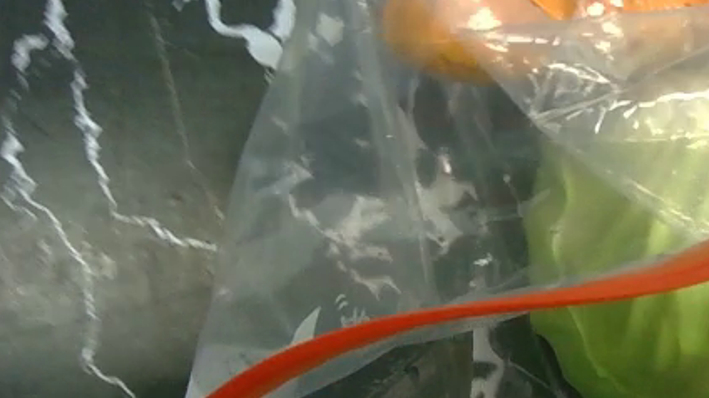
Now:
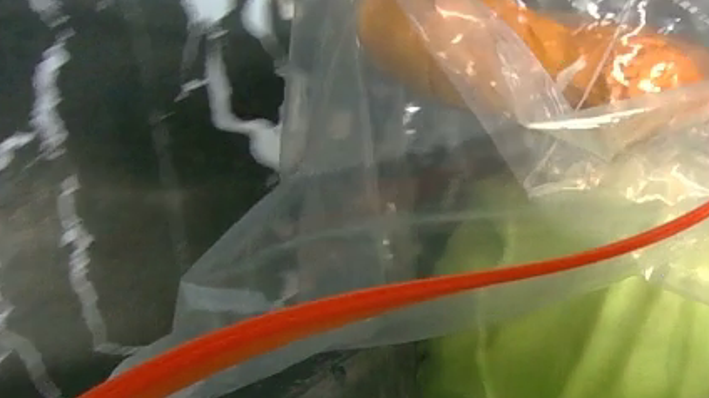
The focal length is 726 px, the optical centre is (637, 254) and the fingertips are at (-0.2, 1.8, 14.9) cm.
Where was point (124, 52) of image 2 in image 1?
out of view
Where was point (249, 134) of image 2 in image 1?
[247, 38]
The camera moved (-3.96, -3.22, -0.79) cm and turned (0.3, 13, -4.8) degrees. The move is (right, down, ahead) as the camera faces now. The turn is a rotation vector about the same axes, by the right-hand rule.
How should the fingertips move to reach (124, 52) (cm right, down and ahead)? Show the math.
Same point in image 1: out of view, so can't triangulate
Depth ≈ 13.0 cm
Right of the camera = (x − centre x) × depth ÷ focal length = (124 − 637) × 13.0 ÷ 726 = -9.2 cm
Down from the camera = (y − centre y) × depth ÷ focal length = (52 − 254) × 13.0 ÷ 726 = -3.6 cm
From the fingertips = (right, down, depth) − fingertips = (-9.2, -3.6, 13.0) − (-0.2, 1.8, 14.9) = (-9.0, -5.4, -1.9) cm
Between the fingers? no
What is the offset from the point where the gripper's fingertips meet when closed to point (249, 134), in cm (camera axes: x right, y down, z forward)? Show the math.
Same point in image 1: (247, 38)
Lens distortion: small
Corrected for the turn = (247, 38) rotated by (-0.3, -13, 4.8) degrees = (26, -38)
Parallax in x = 26 − 249 = -223 px
Pixels from centre = 26 − 637 = -611 px
Depth = (focal length × move right − pixels from centre × move ahead) ÷ parallax = (726 × (-3.96) − (-611) × (-0.79)) ÷ (-223) = (-2874.96 − 482.69) ÷ (-223) = -3357.65 ÷ (-223) = 15.1 cm
Right of the camera = (x − centre x) × depth ÷ focal length = (249 − 637) × 15.1 ÷ 726 = -8.1 cm
Down from the camera = (y − centre y) × depth ÷ focal length = (134 − 254) × 15.1 ÷ 726 = -2.5 cm
From the fingertips = (right, down, depth) − fingertips = (-8.1, -2.5, 15.1) − (-0.2, 1.8, 14.9) = (-7.9, -4.3, 0.2) cm
Between the fingers? no
